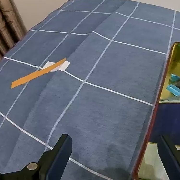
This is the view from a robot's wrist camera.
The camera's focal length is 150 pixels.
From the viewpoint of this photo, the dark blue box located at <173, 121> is 15.5 centimeters away.
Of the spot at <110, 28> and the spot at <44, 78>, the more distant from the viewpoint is the spot at <110, 28>.
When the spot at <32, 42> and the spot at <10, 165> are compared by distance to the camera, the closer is the spot at <10, 165>.
